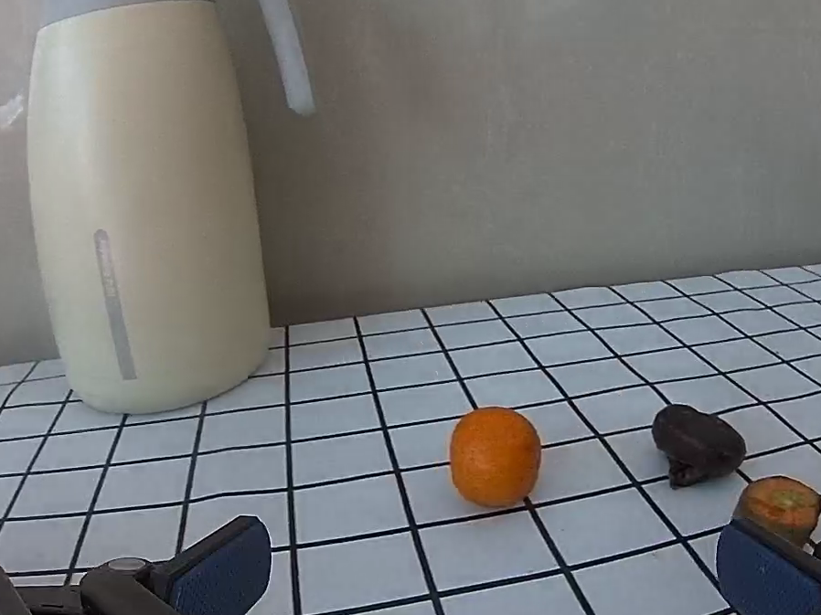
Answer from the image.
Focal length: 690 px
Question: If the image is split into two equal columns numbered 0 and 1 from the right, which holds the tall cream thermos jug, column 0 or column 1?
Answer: column 1

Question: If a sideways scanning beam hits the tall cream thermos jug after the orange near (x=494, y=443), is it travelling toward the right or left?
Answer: left

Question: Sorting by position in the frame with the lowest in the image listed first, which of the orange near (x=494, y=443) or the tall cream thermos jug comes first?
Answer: the orange

